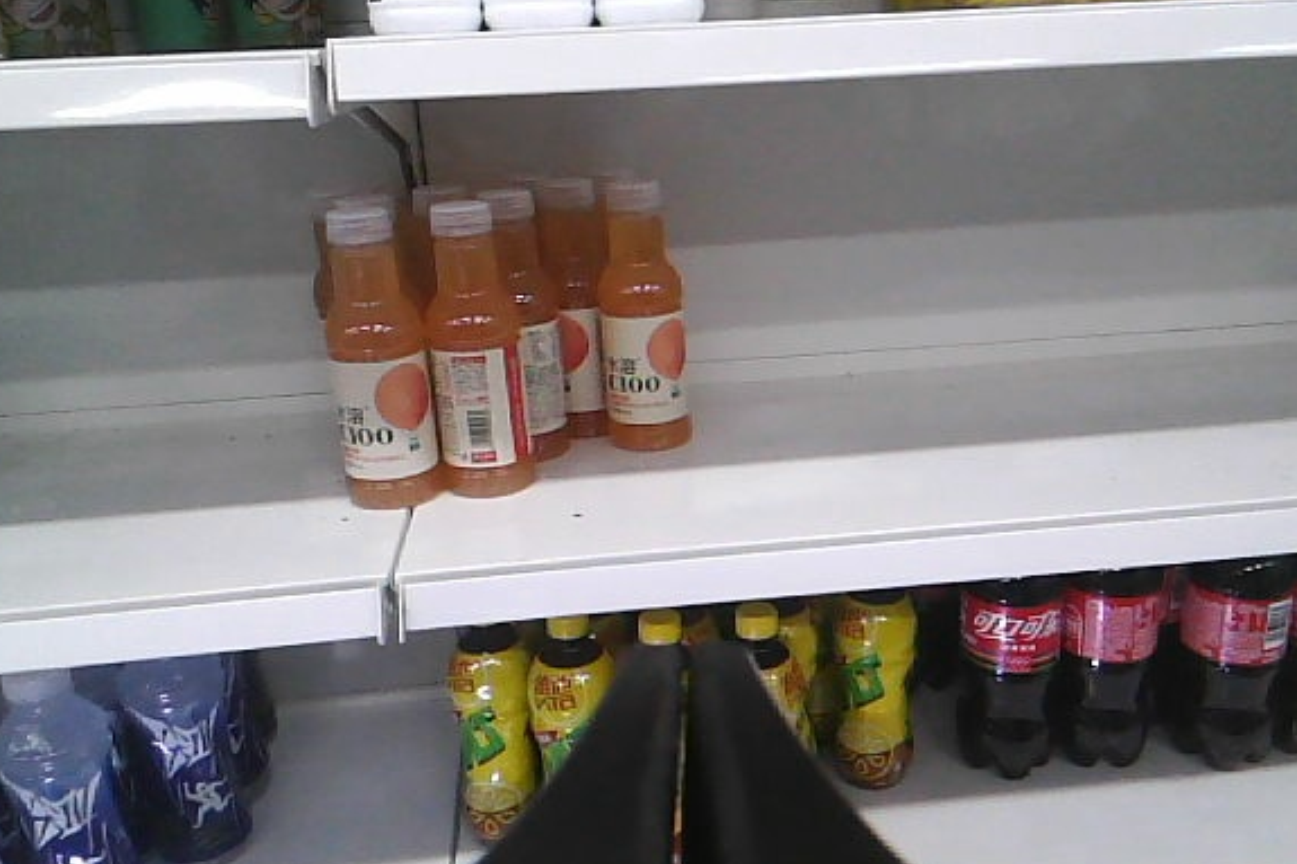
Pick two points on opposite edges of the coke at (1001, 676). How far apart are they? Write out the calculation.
Actual size ≈ 6.7 cm
Edges: (963, 675), (1048, 678)
Size in pixels = √((1048 - 963)² + (678 - 675)²) = 85 px
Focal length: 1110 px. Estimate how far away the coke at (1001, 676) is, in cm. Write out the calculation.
Depth = focal length · actual size / size in pixels = 1110 · 6.7 / 85 = 87.5 cm
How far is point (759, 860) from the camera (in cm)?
7.6
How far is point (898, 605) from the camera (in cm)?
87.9
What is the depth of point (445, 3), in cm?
63.7
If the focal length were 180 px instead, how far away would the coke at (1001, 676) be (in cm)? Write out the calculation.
Depth = focal length · actual size / size in pixels = 180 · 6.7 / 85 = 14.2 cm
